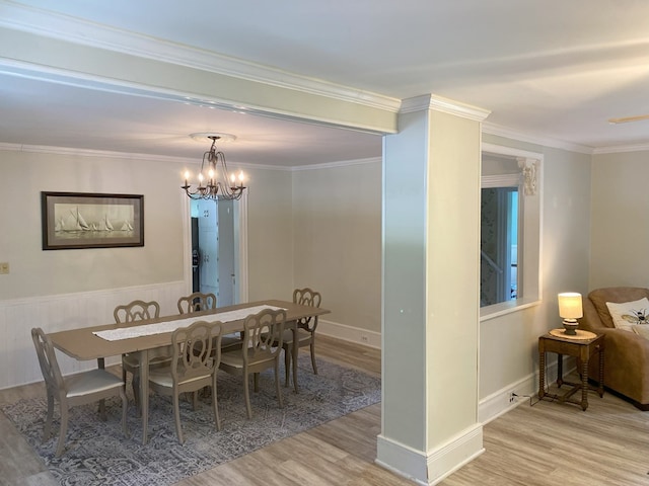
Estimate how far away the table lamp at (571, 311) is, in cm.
423.4
